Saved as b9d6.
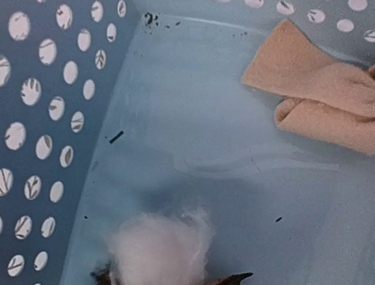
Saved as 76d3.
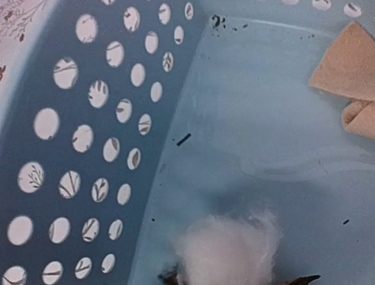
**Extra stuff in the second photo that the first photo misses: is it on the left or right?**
left

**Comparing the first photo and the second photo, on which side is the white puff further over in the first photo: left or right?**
left

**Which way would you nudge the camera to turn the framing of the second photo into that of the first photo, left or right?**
right

